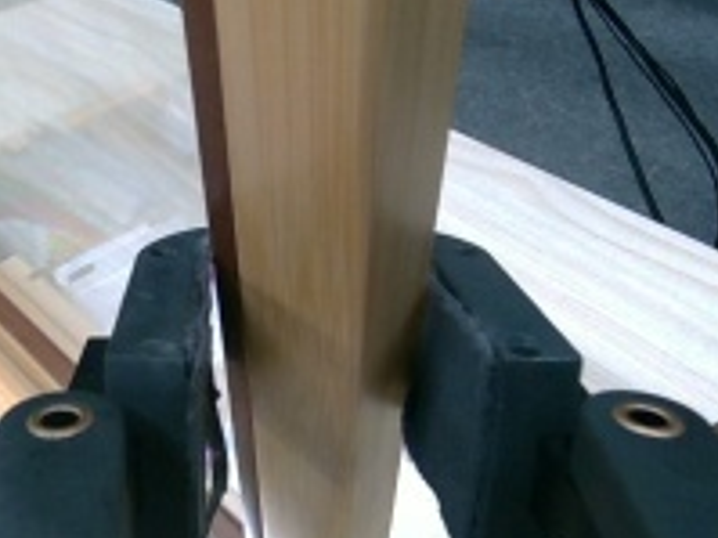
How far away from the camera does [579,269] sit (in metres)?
0.339

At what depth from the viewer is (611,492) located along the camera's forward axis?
0.222ft

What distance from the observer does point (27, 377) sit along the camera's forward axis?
21.1 centimetres

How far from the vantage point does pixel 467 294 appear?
3.48 inches

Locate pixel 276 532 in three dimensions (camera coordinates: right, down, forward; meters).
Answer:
(-0.014, 0.045, 0.133)

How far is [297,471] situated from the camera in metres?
0.108

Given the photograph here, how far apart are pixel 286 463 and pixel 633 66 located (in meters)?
1.511

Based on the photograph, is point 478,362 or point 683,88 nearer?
point 478,362

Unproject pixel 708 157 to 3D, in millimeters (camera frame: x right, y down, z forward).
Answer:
(540, -177, 1318)

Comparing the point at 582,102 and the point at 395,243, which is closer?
the point at 395,243

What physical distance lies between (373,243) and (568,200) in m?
0.304

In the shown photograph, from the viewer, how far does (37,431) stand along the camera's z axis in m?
0.063

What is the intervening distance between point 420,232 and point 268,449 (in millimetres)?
45

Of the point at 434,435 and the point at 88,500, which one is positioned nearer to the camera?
the point at 88,500

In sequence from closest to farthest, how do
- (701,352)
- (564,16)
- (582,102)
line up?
1. (701,352)
2. (582,102)
3. (564,16)

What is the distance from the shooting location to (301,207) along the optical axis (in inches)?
3.01

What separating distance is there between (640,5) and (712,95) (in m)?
0.298

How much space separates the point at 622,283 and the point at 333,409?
10.37 inches

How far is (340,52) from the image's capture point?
6.4cm

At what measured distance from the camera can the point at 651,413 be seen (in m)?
0.075

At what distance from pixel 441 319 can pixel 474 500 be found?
0.74 inches

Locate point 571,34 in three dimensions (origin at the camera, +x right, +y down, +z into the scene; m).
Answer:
(0.398, -0.449, 1.557)

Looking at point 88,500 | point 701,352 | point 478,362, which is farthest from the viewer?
point 701,352
